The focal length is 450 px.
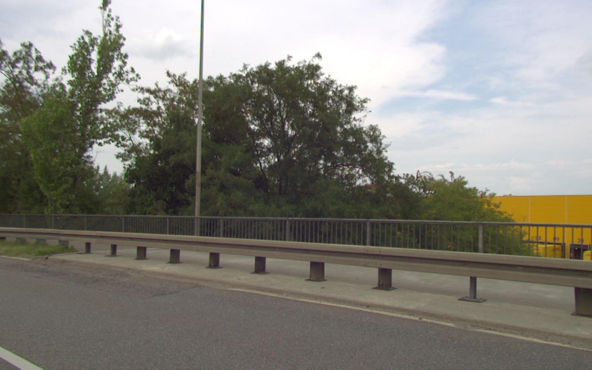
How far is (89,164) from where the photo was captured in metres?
19.7

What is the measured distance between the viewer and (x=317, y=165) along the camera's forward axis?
17402 mm

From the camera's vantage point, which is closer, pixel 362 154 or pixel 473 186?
pixel 362 154

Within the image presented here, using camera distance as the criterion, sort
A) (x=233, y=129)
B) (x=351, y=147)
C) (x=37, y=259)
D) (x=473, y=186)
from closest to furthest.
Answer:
(x=37, y=259) < (x=351, y=147) < (x=233, y=129) < (x=473, y=186)

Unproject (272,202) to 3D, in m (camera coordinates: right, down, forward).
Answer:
(-0.73, 0.52, 13.85)

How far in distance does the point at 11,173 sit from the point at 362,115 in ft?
61.3

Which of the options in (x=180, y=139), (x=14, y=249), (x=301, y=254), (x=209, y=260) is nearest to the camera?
(x=301, y=254)

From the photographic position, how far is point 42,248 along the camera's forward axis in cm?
1277

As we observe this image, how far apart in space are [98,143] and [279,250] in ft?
49.5

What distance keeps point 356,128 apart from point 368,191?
4015 millimetres

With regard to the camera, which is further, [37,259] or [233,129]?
[233,129]

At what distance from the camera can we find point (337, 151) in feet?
56.7

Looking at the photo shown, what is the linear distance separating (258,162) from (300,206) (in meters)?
3.30

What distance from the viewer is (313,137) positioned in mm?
17423

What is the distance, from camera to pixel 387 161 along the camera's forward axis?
2101 centimetres

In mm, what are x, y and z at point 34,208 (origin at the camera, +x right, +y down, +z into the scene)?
(-12283, 1075, 21115)

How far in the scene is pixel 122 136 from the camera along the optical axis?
20518 mm

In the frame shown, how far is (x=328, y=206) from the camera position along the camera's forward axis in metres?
15.3

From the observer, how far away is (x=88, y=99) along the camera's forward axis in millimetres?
19503

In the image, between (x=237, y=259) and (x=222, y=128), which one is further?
(x=222, y=128)

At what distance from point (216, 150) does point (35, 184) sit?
12.5m

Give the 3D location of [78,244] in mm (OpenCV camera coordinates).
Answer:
(-7063, 1901, 14572)

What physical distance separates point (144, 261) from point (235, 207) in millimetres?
4684
